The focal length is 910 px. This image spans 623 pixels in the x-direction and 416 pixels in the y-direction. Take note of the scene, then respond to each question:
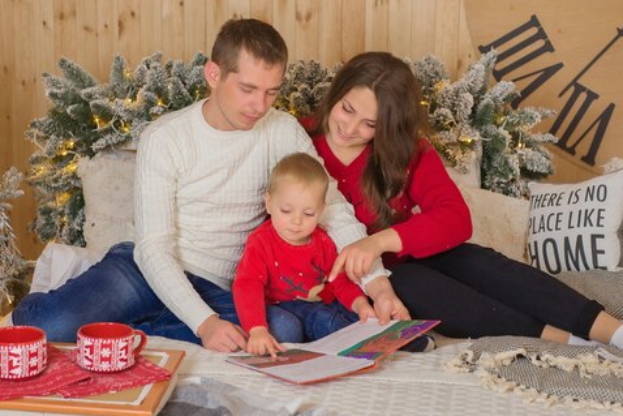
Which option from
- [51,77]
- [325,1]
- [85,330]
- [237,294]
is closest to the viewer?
[85,330]

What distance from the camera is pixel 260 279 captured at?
76.7 inches

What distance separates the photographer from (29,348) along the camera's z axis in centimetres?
144

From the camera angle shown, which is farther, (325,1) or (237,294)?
(325,1)

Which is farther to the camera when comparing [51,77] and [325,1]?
[325,1]

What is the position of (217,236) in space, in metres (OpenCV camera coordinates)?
(-0.21, 0.07, 2.07)

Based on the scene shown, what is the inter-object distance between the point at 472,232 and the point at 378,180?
302 mm

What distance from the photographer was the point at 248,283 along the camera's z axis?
192 cm

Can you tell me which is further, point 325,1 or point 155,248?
point 325,1

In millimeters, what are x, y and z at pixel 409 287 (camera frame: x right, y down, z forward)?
(217, 176, 2018)

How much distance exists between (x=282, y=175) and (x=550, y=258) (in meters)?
0.90

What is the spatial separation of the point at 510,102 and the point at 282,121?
991 millimetres

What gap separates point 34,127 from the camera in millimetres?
2561

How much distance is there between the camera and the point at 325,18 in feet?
9.98

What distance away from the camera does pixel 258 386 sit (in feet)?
5.28

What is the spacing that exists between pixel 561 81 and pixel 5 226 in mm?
1850

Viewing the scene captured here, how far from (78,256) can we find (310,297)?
0.61 m

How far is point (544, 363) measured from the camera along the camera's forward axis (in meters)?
1.74

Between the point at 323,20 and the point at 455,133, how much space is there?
68 centimetres

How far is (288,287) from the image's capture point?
6.59ft

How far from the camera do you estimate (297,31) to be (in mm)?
3042

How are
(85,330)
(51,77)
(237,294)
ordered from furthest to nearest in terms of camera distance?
(51,77)
(237,294)
(85,330)

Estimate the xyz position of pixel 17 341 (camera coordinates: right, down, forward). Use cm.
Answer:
(-48, 22, 148)
